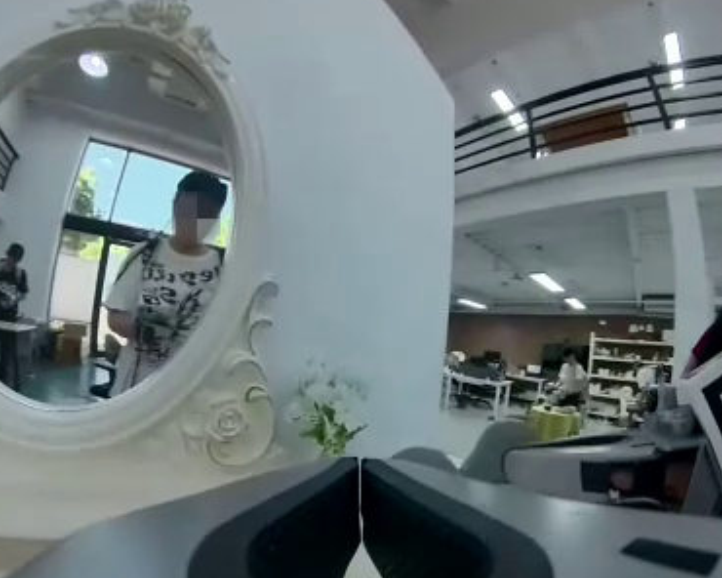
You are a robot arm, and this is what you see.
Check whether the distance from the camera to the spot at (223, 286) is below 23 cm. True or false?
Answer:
False
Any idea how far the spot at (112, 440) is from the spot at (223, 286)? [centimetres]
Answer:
27.3 cm
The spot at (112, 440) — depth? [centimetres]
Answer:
29.6 cm
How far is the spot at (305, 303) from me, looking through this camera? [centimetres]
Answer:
54.3 cm
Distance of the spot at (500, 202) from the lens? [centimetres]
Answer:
271.8 cm
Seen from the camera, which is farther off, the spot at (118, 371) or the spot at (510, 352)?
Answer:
The spot at (510, 352)
